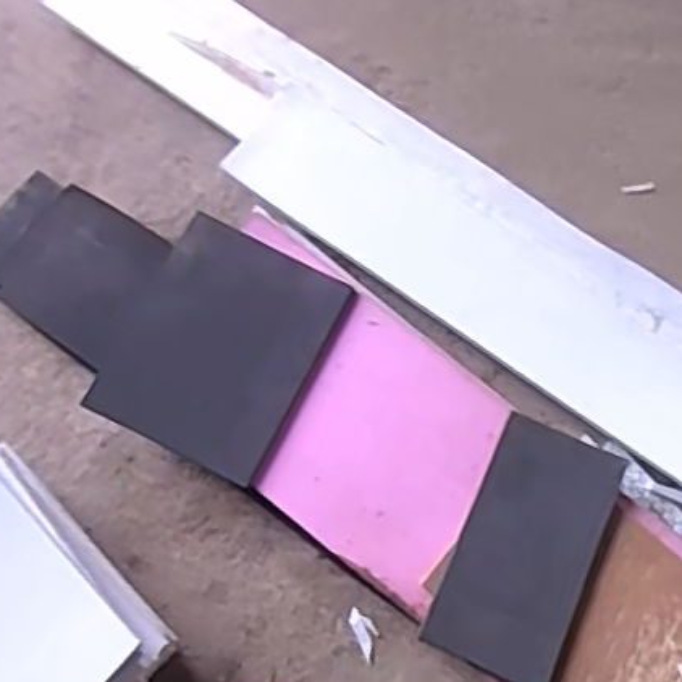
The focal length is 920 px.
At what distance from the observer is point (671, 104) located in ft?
4.126

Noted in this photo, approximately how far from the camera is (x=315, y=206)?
125.2 cm

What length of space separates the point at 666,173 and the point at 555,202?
167 millimetres

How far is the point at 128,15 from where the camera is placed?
1.299 metres

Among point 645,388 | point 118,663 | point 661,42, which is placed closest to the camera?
point 118,663

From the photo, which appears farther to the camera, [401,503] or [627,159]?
[627,159]

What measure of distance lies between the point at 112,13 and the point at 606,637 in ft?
3.437

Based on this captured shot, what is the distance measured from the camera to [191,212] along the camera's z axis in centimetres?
126.8

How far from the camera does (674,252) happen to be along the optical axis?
1206mm

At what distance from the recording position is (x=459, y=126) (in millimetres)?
1249

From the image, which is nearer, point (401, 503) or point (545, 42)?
point (401, 503)

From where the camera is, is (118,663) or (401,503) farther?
(401,503)

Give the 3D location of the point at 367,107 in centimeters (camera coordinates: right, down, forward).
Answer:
(3.8, -32.4, 126.5)

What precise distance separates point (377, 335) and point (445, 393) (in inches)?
4.35

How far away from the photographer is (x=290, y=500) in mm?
1105

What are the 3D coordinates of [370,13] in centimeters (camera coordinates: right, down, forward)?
(4.5, -48.1, 133.4)

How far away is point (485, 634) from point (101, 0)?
99.5cm

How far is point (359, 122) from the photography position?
125.8 cm

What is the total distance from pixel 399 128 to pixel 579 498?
54.9cm

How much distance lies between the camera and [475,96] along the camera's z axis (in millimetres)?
1270

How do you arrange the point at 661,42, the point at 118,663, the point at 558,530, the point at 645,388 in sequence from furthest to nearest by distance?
the point at 661,42 → the point at 645,388 → the point at 558,530 → the point at 118,663

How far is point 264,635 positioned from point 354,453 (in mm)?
241

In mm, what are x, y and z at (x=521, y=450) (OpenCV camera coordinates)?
(211, 127, 1063)
